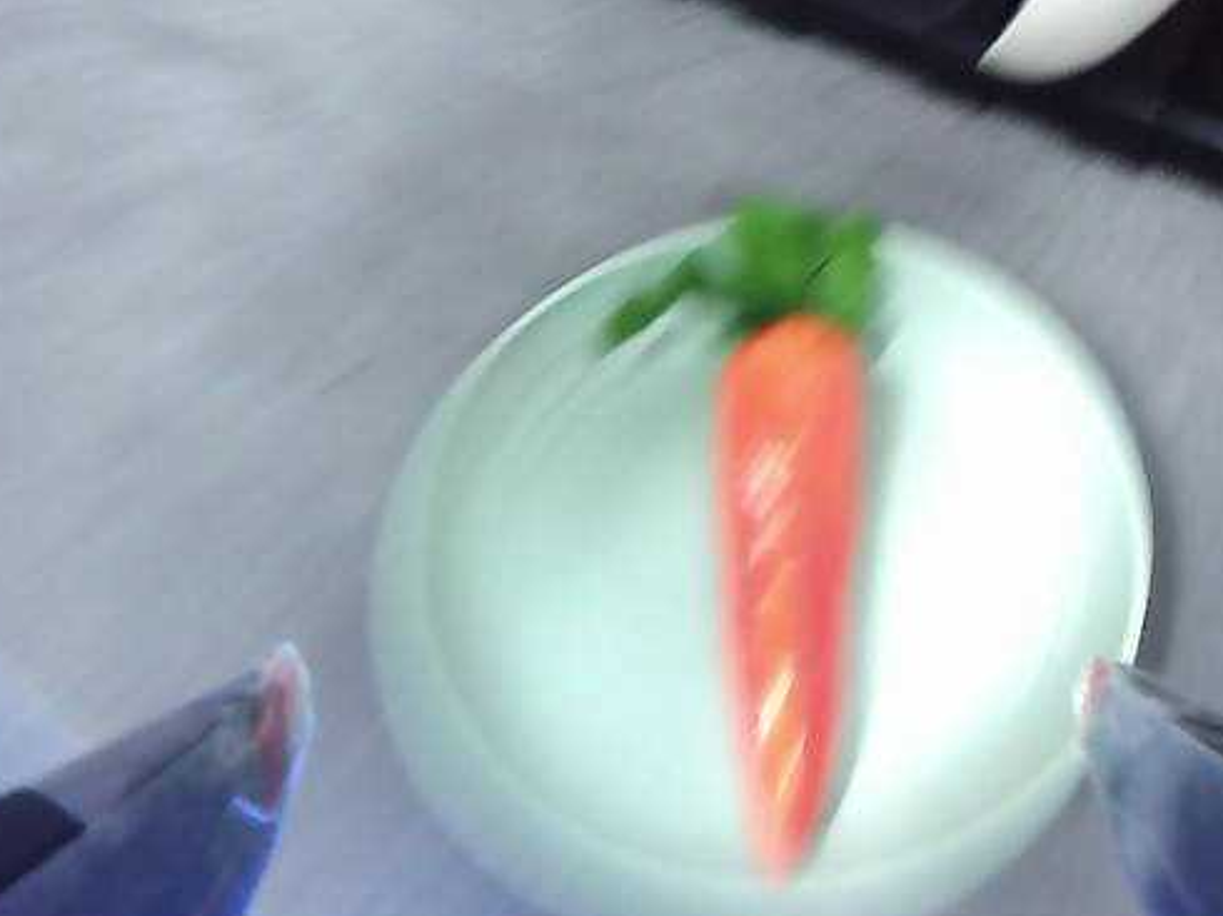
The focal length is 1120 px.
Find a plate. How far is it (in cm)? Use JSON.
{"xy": [545, 617], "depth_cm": 32.4}
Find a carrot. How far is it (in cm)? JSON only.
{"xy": [789, 268], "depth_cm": 31.6}
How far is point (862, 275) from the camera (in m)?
0.310
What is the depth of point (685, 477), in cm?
33.3
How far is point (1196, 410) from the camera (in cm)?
31.3
